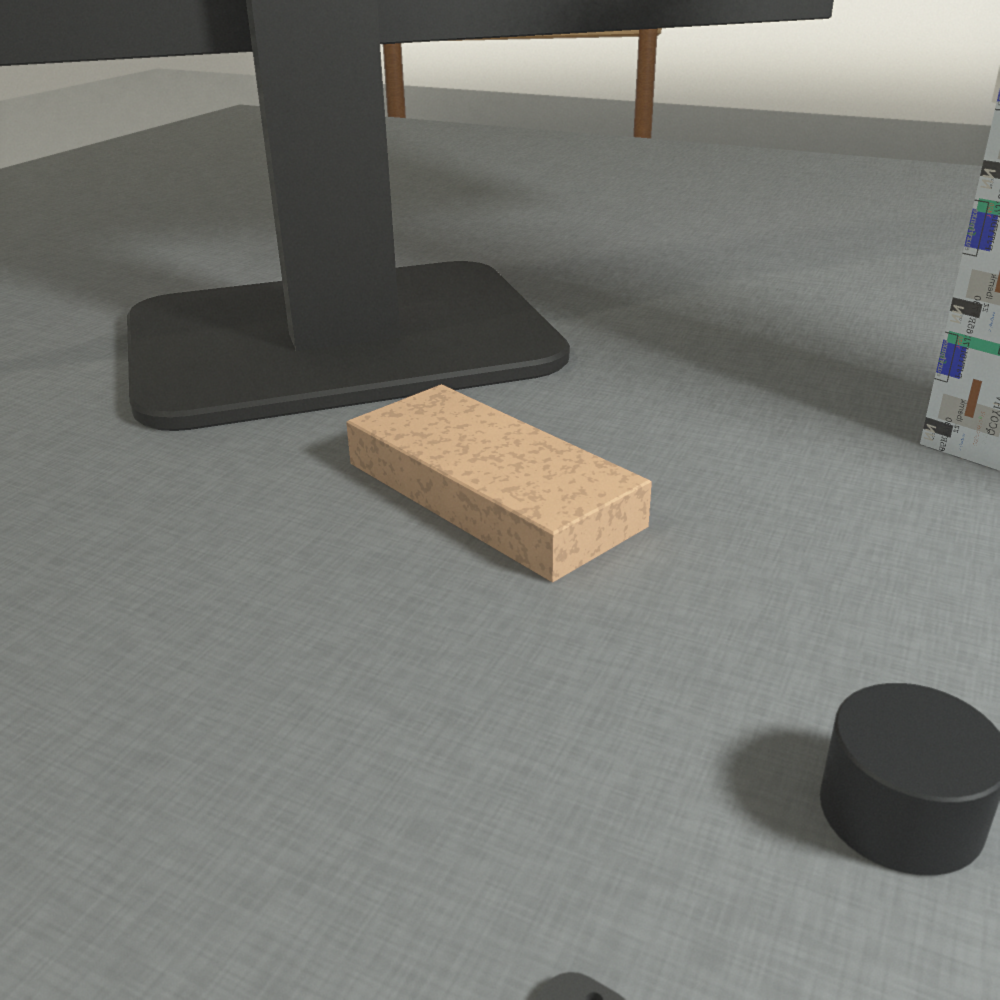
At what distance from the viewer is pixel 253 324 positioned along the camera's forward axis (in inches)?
21.83

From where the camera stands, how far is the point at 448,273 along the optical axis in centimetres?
62.3

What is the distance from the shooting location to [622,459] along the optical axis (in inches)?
17.26

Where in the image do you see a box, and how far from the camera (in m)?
(501, 479), 0.382 m

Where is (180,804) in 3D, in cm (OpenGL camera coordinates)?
(-8.7, -8.3, -27.6)

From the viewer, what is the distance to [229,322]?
1.829 feet

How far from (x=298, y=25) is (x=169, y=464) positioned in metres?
0.201

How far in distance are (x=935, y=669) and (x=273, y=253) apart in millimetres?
526

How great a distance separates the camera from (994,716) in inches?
11.83

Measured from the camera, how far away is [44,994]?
0.229 m

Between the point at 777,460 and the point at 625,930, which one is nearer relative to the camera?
the point at 625,930

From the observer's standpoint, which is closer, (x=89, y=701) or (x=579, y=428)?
(x=89, y=701)

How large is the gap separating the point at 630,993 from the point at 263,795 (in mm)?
111

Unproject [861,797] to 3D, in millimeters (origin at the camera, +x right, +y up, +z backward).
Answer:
(89, -73, -250)

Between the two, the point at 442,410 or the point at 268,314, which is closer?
the point at 442,410

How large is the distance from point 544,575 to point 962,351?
0.661ft

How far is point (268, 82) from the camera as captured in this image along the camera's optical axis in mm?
456

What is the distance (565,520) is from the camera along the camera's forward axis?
0.356 metres
